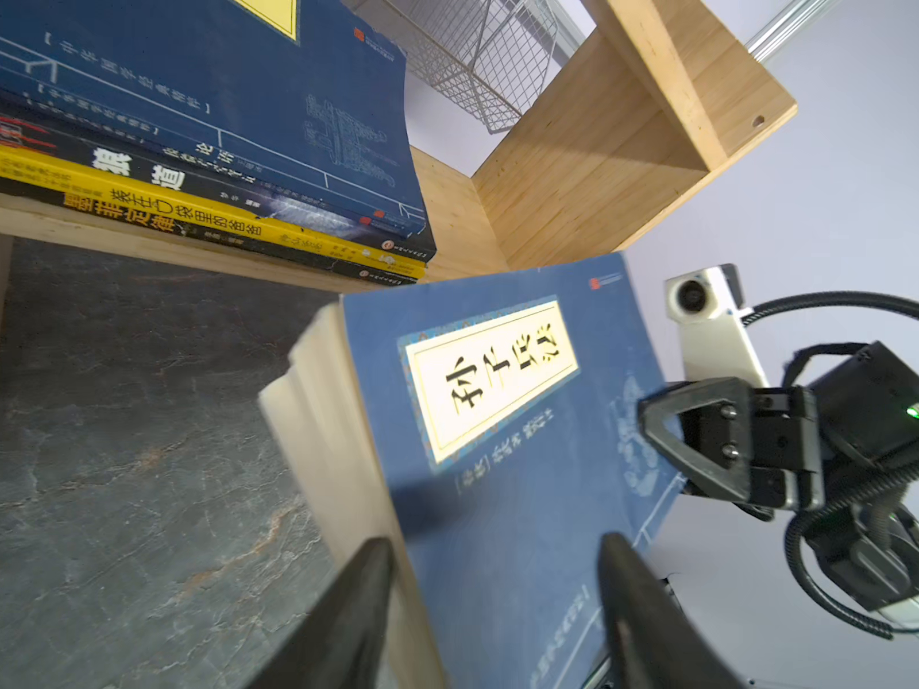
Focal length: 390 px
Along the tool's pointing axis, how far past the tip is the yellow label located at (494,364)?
4.6 centimeters

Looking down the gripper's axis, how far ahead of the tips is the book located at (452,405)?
2.7 centimeters

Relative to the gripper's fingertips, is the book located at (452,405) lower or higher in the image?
Higher

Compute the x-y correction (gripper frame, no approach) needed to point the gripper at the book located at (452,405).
Left 0.9 centimeters, then up 2.4 centimeters

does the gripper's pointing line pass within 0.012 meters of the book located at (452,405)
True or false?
False

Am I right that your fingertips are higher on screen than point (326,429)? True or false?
False

